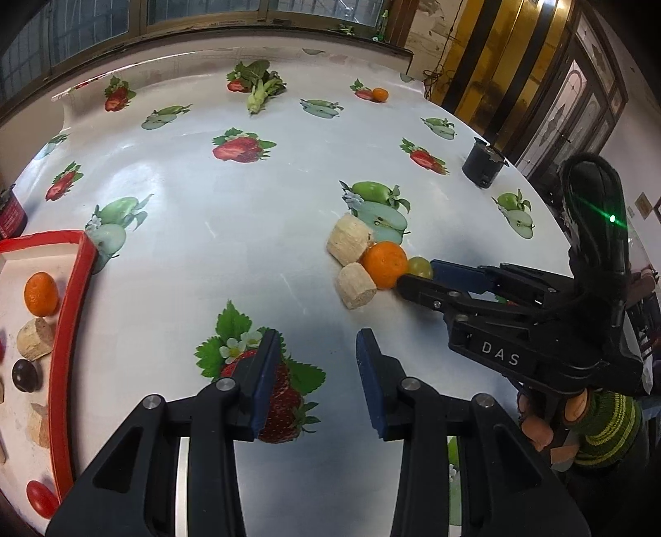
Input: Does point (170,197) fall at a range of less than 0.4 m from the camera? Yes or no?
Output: yes
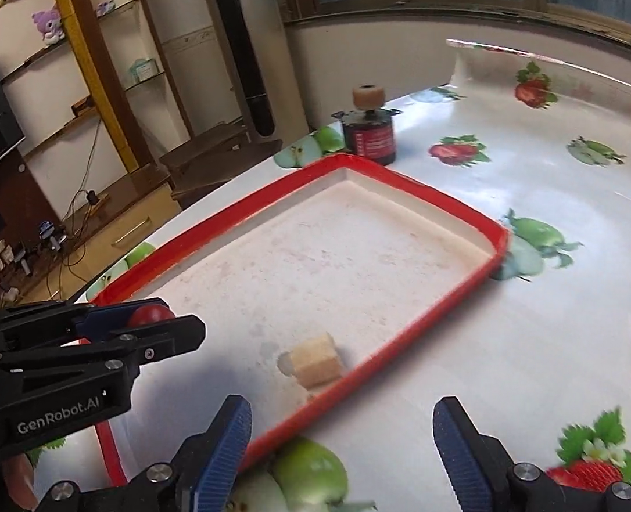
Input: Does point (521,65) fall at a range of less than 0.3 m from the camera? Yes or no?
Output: no
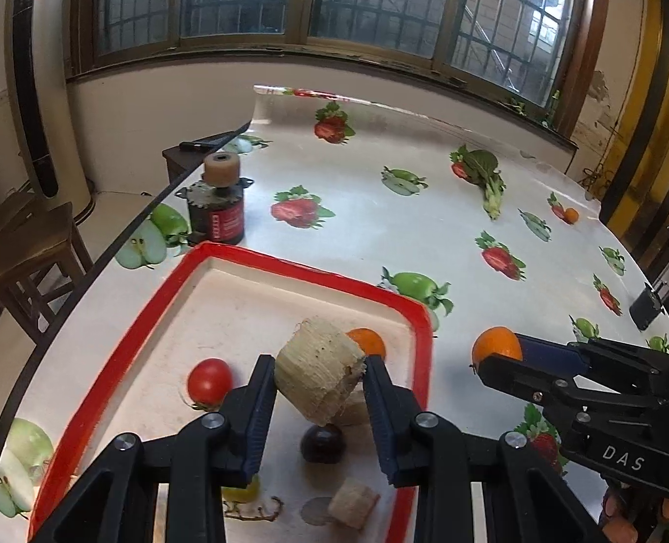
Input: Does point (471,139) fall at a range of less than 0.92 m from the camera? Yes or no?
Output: yes
